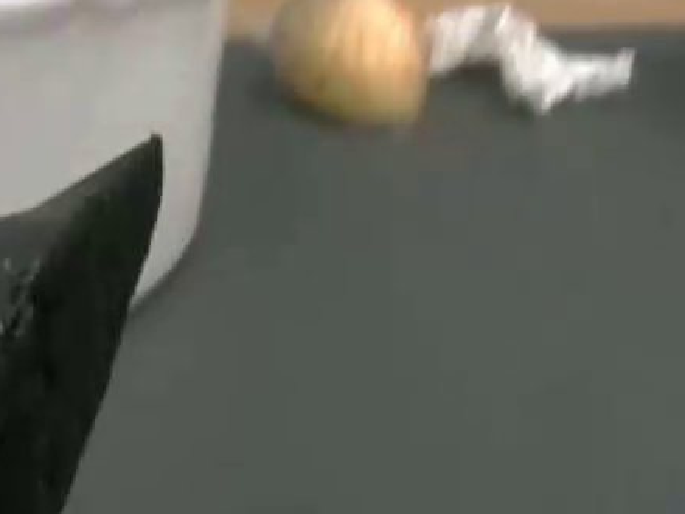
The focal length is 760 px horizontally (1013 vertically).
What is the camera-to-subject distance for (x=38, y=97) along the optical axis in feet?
0.69

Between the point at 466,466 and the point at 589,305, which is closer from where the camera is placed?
the point at 466,466

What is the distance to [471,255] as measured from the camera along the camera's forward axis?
0.31 metres

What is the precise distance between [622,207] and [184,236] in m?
0.20

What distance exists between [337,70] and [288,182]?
0.07 meters

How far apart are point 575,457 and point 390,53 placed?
217mm

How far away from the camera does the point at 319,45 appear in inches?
15.46

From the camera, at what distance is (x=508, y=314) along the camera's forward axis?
280 mm

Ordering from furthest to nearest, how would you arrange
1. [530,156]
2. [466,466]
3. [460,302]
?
1. [530,156]
2. [460,302]
3. [466,466]

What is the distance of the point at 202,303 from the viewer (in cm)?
27.8

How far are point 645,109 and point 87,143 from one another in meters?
0.35

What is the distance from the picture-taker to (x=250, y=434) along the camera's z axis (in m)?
0.23

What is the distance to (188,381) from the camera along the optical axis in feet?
0.81

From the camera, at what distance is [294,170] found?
1.184 feet

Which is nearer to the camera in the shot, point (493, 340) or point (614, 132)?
point (493, 340)

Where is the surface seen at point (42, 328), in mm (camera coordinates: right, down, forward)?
(-35, 6, 92)

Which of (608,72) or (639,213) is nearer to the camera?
(639,213)

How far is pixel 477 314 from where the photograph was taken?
279 mm

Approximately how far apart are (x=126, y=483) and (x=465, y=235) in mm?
165

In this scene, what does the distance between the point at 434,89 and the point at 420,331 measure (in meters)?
0.21

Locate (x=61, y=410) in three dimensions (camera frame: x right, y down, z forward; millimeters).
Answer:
(-35, 14, 97)

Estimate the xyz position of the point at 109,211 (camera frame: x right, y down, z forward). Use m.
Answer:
(-0.032, -0.005, 0.108)

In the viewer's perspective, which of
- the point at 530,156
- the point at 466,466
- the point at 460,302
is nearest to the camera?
the point at 466,466
